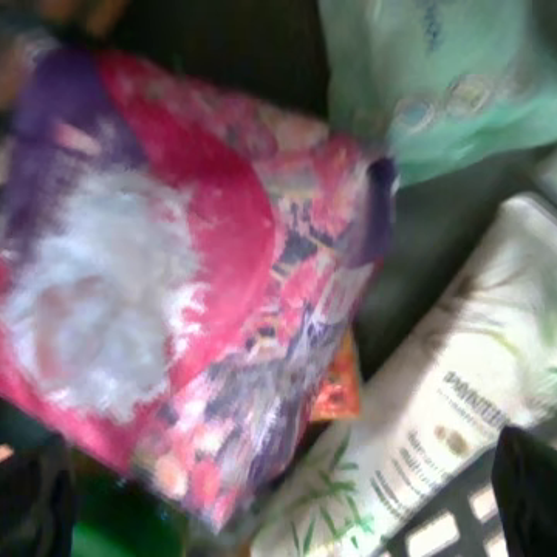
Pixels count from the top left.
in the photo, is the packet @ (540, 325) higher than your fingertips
Yes.
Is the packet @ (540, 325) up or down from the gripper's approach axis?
Down.
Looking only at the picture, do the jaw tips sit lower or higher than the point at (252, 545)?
Higher.
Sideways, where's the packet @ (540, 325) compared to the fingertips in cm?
9.0 cm right.
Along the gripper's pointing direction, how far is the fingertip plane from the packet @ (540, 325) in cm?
Around 8.1 cm.
